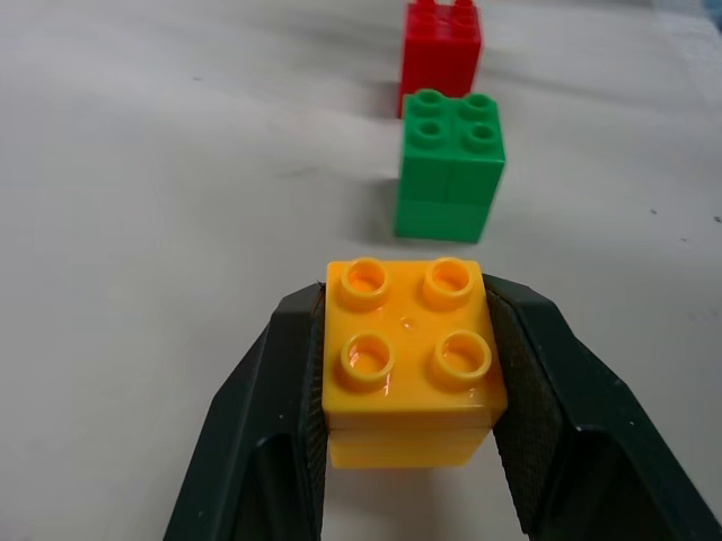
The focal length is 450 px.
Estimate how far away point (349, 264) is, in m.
0.090
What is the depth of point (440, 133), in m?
0.136
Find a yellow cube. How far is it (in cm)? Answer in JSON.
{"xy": [414, 395], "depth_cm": 7.7}
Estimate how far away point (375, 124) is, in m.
0.199
